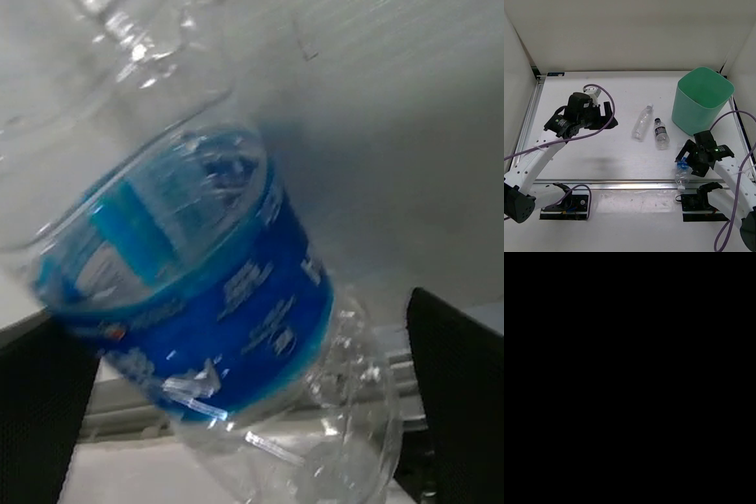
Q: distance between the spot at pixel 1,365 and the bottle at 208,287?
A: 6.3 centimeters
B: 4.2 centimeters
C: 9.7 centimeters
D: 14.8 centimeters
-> B
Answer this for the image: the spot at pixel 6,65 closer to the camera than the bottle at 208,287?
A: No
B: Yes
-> A
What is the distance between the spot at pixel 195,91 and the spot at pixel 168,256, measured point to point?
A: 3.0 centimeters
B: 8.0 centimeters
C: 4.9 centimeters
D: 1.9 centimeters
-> C
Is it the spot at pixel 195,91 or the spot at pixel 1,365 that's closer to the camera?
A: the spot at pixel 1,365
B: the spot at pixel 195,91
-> A
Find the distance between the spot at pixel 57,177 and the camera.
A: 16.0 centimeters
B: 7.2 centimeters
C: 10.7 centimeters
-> A
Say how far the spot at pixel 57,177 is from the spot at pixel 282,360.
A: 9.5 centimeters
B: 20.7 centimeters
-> A
